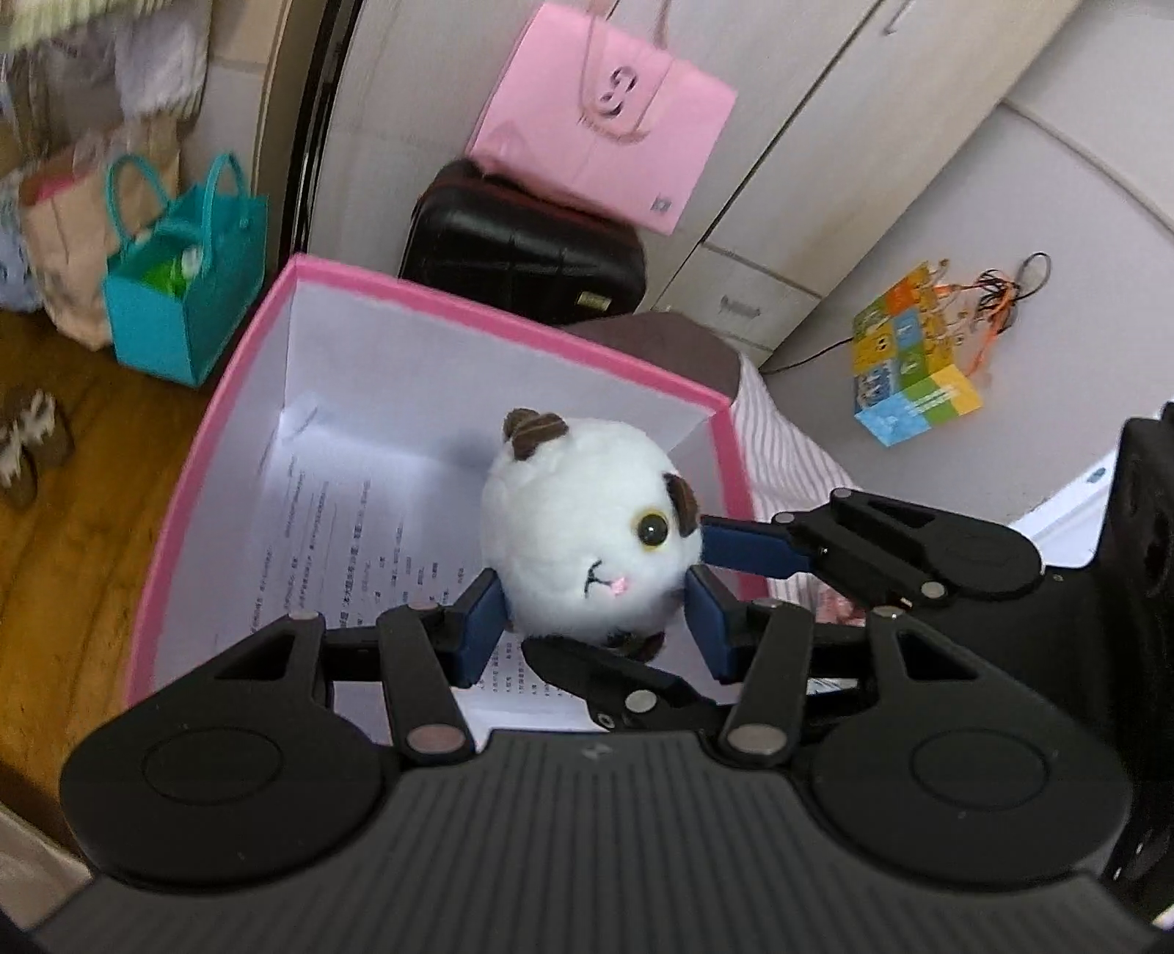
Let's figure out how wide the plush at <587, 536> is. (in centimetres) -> 6.1 centimetres
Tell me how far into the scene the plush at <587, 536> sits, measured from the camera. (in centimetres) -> 13.5 centimetres
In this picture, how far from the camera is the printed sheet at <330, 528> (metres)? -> 0.235 metres
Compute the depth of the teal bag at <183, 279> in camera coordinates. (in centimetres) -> 62.4 centimetres
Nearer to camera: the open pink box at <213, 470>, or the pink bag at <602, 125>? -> The open pink box
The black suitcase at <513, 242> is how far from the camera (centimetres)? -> 69.9 centimetres
